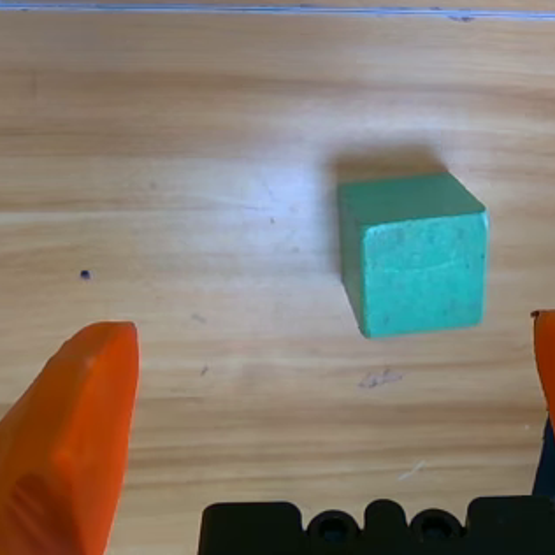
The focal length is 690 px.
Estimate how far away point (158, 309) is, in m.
0.258
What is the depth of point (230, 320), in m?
0.263
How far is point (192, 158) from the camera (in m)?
0.234
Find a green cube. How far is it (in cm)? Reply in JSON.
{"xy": [411, 232], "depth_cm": 20.9}
